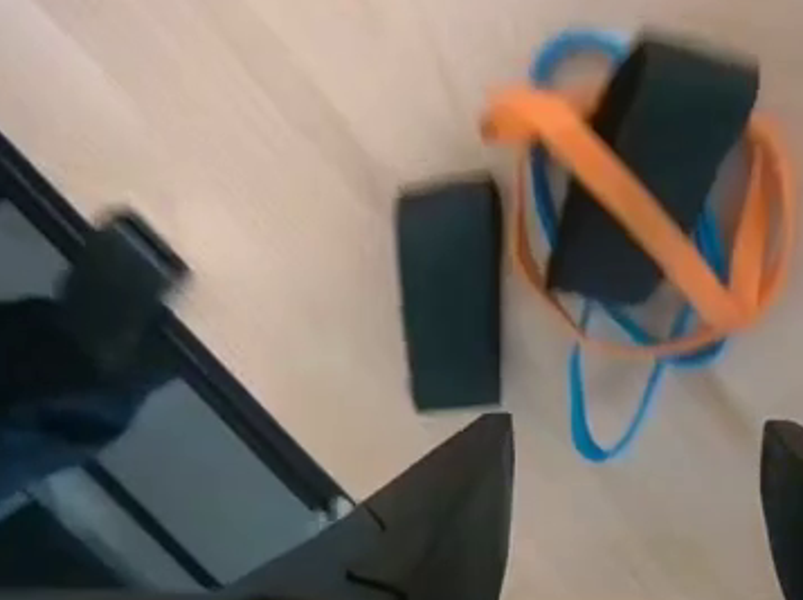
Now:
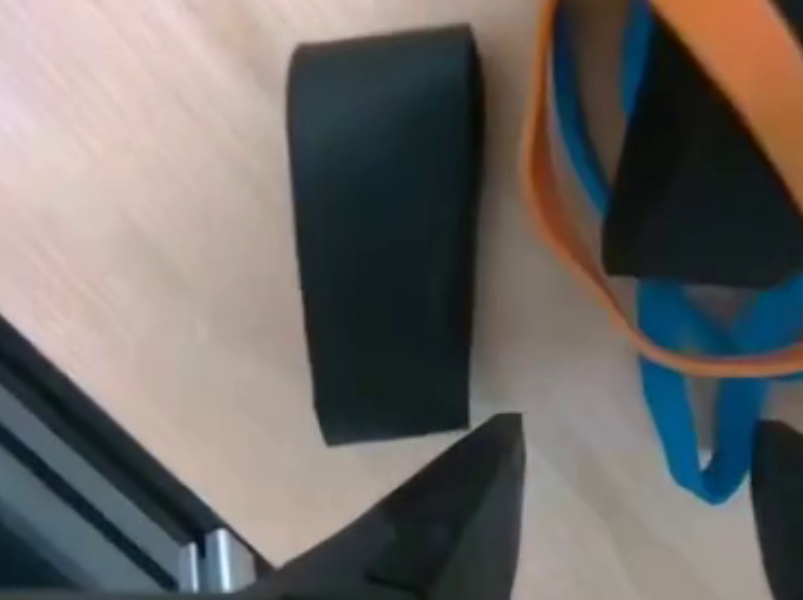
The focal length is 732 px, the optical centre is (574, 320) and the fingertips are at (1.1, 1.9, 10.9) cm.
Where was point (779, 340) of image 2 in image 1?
[666, 337]
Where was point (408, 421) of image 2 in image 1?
[466, 397]
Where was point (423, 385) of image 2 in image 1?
[474, 375]
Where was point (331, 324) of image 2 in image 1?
[422, 342]
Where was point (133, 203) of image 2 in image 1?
[303, 281]
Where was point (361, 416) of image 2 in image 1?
[439, 395]
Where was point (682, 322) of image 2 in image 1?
[620, 331]
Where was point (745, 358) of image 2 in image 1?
[649, 347]
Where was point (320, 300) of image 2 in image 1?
[417, 334]
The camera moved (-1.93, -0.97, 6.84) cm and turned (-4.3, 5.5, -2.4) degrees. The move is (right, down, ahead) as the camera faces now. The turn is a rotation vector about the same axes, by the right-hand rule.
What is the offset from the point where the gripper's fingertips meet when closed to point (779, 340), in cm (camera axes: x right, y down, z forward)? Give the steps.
In image 1: (666, 337)
Lens distortion: small
Corrected for the turn = (666, 337) rotated by (4.3, -5.5, 2.4) degrees = (596, 284)
Disparity in x = 596 − 779 = -183 px
Pixels from centre = 596 − 574 = 22 px
Depth = (focal length × move right − pixels from centre × move ahead) / disparity = (732 × (-1.93) − 22 × 6.84) / (-183) = (-1412.76 − 150.48) / (-183) = -1563.24 / (-183) = 8.5 cm
Right of the camera = (x − centre x) × depth / focal length = (779 − 574) × 8.5 / 732 = 2.4 cm
Down from the camera = (y − centre y) × depth / focal length = (340 − 320) × 8.5 / 732 = 0.2 cm
From the fingertips = (right, down, depth) − fingertips = (2.4, 0.2, 8.5) − (1.1, 1.9, 10.9) = (1.3, -1.7, -2.4) cm
Between the fingers? no
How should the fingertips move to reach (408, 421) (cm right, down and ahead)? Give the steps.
In image 1: (466, 397)
Lens distortion: small
Corrected for the turn = (466, 397) rotated by (4.3, -5.5, 2.4) degrees = (392, 337)
Disparity in y = 337 − 421 = -84 px
Pixels from centre = 337 − 320 = 17 px
Depth = (focal length × move down − pixels from centre × move ahead) / disparity = (732 × (-0.97) − 17 × 6.84) / (-84) = (-710.04 − 116.28) / (-84) = -826.32 / (-84) = 9.8 cm
Right of the camera = (x − centre x) × depth / focal length = (408 − 574) × 9.8 / 732 = -2.2 cm
Down from the camera = (y − centre y) × depth / focal length = (421 − 320) × 9.8 / 732 = 1.4 cm
From the fingertips = (right, down, depth) − fingertips = (-2.2, 1.4, 9.8) − (1.1, 1.9, 10.9) = (-3.3, -0.5, -1.1) cm
Between the fingers? maybe
